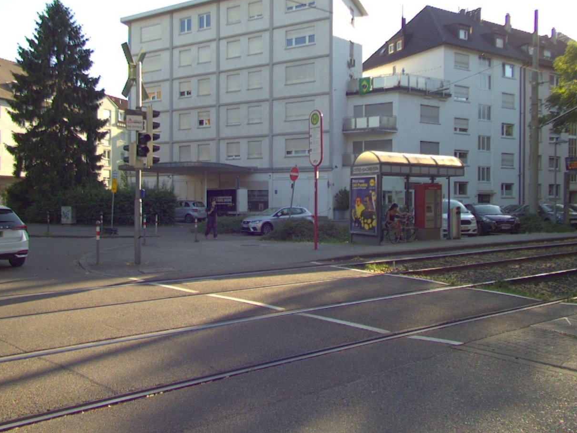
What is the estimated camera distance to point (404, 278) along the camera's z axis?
31.0 ft

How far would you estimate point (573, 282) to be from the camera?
35.5 feet

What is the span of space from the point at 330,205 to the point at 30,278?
29746 millimetres

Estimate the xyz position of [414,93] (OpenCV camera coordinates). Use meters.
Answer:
(10.20, -9.74, 39.47)

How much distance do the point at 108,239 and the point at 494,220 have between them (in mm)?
17284

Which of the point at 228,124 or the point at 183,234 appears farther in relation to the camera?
the point at 228,124

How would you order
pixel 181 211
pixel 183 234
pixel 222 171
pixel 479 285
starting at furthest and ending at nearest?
pixel 222 171 > pixel 181 211 > pixel 183 234 > pixel 479 285

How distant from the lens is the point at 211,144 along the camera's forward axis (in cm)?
4176

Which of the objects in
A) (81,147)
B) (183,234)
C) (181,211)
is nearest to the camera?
(183,234)

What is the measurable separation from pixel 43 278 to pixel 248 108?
3281 cm

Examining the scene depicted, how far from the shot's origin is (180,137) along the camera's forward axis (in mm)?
43069

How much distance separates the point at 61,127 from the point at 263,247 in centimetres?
1991

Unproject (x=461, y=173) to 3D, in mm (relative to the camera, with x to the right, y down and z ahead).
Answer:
(5954, -1458, 17051)

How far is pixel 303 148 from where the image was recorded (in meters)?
38.4

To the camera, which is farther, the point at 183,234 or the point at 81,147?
the point at 81,147

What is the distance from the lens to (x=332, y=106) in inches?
1471

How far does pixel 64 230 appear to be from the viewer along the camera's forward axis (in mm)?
25591

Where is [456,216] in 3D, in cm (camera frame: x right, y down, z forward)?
(610, -2, 1813)

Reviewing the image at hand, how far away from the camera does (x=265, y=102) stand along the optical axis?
39405mm

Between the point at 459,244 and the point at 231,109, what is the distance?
2893cm

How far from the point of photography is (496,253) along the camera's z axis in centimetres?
1524

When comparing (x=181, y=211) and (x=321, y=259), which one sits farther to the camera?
(x=181, y=211)

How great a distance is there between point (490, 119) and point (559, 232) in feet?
85.9
